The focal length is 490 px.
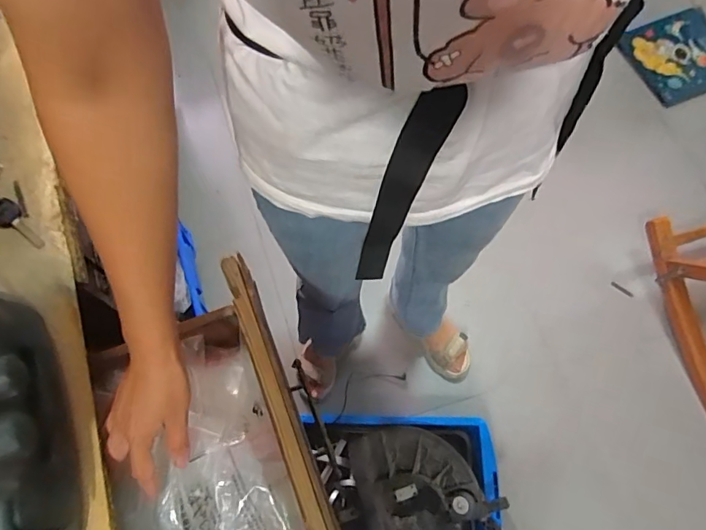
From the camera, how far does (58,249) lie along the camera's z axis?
475mm

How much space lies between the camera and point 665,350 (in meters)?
1.20

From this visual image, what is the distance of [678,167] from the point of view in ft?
4.68

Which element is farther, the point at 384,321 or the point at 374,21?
the point at 384,321

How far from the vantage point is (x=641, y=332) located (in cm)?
121.4

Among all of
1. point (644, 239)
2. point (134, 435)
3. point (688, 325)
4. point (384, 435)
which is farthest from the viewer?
point (644, 239)

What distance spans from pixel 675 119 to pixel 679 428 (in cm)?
88.5

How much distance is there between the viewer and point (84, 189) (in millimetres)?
315

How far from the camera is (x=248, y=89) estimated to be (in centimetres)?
39.7

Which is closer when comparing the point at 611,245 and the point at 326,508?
the point at 326,508

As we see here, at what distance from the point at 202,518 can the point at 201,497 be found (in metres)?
0.02

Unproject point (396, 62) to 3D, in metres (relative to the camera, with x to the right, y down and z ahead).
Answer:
(0.020, -0.099, 0.260)

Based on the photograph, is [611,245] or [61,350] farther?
[611,245]

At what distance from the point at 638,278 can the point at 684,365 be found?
9.31 inches

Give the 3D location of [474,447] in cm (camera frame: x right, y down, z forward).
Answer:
(25.3, 38.8, 99.9)

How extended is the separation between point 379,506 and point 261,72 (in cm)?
84.3

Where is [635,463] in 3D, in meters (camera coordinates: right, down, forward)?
(0.640, 0.457, 1.098)

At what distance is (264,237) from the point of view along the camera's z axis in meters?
1.33

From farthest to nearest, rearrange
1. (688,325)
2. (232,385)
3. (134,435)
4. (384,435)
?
(688,325)
(384,435)
(232,385)
(134,435)

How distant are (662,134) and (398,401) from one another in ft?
3.54

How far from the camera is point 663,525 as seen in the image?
1.04 meters

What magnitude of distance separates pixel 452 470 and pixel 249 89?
0.78 metres

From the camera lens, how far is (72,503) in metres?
0.36
